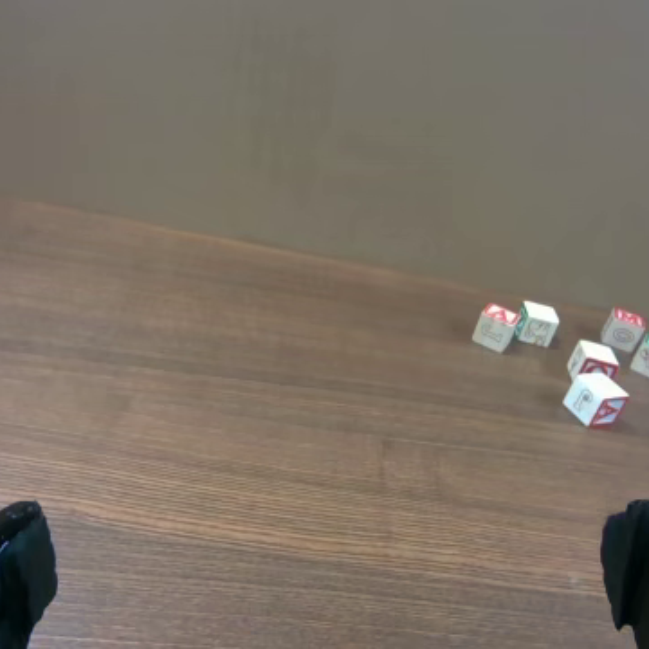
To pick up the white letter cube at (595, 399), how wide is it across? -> About 4.4 cm.
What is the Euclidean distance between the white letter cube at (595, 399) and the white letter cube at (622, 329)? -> That's roughly 16.9 cm.
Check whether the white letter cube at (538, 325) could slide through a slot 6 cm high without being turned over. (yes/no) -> Yes
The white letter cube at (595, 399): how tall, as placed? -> It stands 3.0 cm high.
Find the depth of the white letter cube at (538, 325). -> The white letter cube at (538, 325) sits about 54.1 cm away.
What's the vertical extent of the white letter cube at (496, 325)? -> It's 3.0 cm tall.
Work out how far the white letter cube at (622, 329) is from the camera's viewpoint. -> The depth is 57.9 cm.
